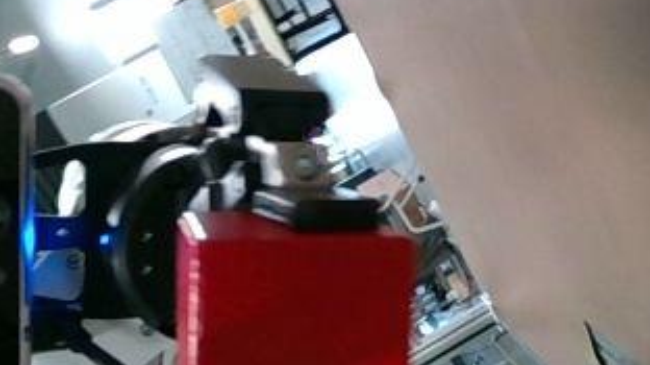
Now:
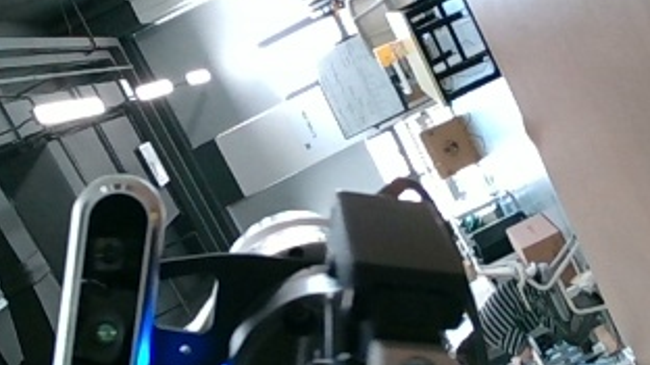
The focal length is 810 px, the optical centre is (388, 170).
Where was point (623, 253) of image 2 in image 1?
[477, 201]
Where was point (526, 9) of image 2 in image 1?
out of view
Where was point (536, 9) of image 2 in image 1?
out of view
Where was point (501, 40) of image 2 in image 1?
out of view
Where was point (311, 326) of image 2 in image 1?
moved
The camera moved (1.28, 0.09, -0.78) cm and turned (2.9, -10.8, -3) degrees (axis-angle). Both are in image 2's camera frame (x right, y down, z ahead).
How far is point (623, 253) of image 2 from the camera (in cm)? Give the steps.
In image 1: (477, 201)
Lens distortion: small
Corrected for the turn = (477, 201) rotated by (-2.9, 10.8, 3) degrees = (634, 253)
Shift in x = 634 - 623 = 11 px
Pixels from centre = 634 - 388 = 246 px
Depth = (focal length × move right - pixels from centre × move ahead) / shift = (810 × 1.28 - 246 × (-0.78)) / 11 = (1036.8 - (-191.88)) / 11 = 1228.68 / 11 = 111.7 cm
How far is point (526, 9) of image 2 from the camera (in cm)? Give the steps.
In image 1: out of view, so can't triangulate
Estimated depth ≈ 102.0 cm
